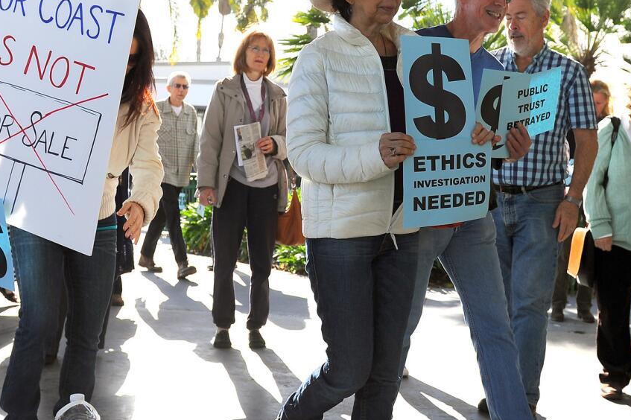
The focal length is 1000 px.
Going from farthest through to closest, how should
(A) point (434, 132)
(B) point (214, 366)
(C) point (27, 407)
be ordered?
(B) point (214, 366), (C) point (27, 407), (A) point (434, 132)

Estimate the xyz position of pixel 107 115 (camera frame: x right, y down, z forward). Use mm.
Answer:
(-819, -374, 4045)

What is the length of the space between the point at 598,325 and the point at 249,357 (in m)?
2.41

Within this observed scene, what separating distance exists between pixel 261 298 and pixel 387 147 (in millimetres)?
4096

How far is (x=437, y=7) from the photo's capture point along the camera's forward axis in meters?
13.8

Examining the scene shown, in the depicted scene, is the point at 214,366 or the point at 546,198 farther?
the point at 214,366

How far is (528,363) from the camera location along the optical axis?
500cm

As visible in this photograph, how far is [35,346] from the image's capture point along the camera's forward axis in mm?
4186

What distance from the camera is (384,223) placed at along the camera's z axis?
11.7 ft

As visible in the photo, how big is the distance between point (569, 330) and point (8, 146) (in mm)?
5379

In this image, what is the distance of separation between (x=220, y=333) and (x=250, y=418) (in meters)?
1.98

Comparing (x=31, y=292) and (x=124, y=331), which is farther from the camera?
(x=124, y=331)

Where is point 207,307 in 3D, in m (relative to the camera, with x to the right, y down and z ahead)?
(-0.95, 0.86, 8.88)

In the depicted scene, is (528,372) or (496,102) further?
(528,372)

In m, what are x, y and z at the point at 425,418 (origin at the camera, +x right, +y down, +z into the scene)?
(0.59, 1.12, 5.32)

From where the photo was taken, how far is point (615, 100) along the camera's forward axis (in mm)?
7267

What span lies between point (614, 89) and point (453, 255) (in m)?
4.49

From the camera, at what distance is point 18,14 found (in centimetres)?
417

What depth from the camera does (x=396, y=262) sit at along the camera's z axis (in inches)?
143

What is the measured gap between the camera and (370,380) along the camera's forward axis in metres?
3.72

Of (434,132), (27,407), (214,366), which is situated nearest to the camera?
(434,132)

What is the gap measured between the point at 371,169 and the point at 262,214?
154 inches

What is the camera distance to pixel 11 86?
4.16 meters
